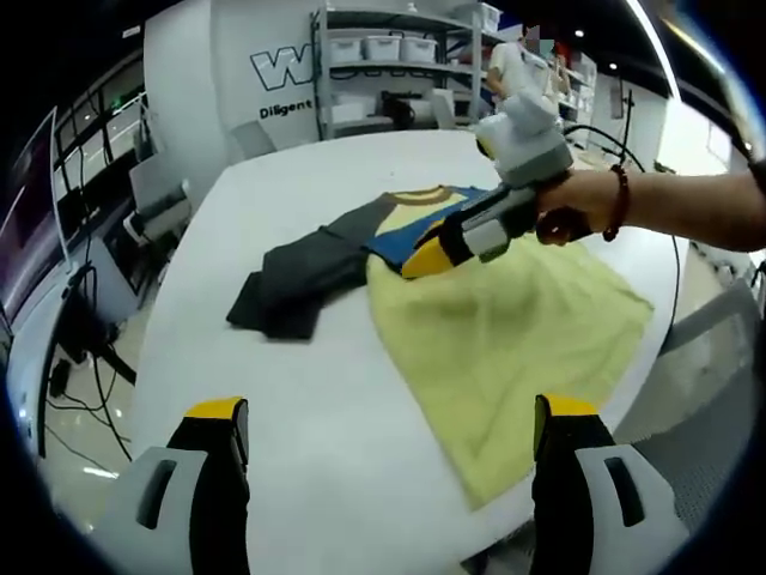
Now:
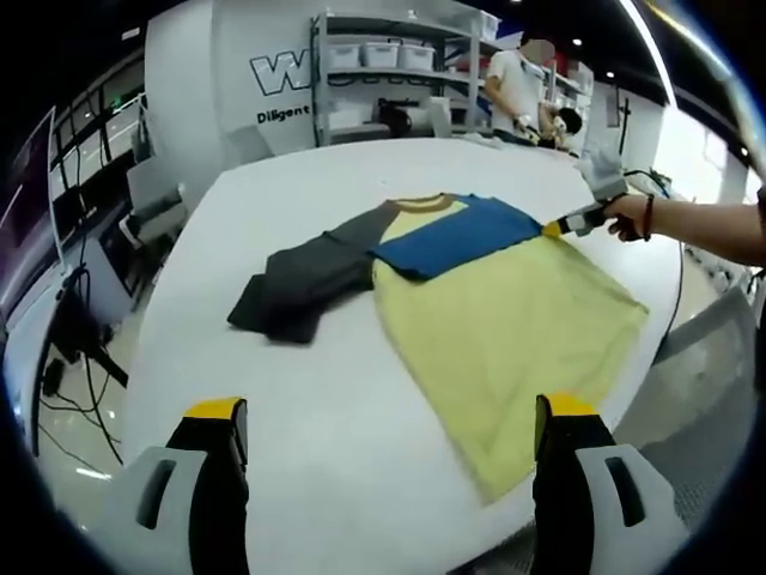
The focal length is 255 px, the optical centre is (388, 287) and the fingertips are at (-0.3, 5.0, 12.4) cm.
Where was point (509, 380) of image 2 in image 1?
[503, 379]
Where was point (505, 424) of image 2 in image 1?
[497, 425]
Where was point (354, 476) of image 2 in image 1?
[351, 475]
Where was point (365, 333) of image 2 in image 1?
[360, 330]
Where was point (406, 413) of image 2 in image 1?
[399, 413]
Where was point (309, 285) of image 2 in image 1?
[305, 281]
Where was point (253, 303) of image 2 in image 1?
[250, 301]
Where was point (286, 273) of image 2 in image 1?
[282, 270]
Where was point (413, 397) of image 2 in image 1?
[406, 395]
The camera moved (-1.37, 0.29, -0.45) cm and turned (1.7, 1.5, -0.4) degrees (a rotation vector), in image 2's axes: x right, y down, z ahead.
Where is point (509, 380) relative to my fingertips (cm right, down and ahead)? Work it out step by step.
In image 1: (503, 379)
Lens distortion: too large to triangulate
Depth ≈ 19.2 cm
Right of the camera ≈ 10.5 cm
Down from the camera ≈ 8.0 cm
Offset = (right, down, depth) − fingertips = (10.5, 8.0, 19.2) − (-0.3, 5.0, 12.4) = (10.8, 3.0, 6.8) cm
Would the fingertips close on that exact spot? no
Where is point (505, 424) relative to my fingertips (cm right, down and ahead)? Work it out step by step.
In image 1: (497, 425)
Lens distortion: too large to triangulate
Depth ≈ 16.3 cm
Right of the camera ≈ 9.2 cm
Down from the camera ≈ 10.7 cm
Offset = (right, down, depth) − fingertips = (9.2, 10.7, 16.3) − (-0.3, 5.0, 12.4) = (9.5, 5.7, 3.9) cm
Would the fingertips close on that exact spot? no
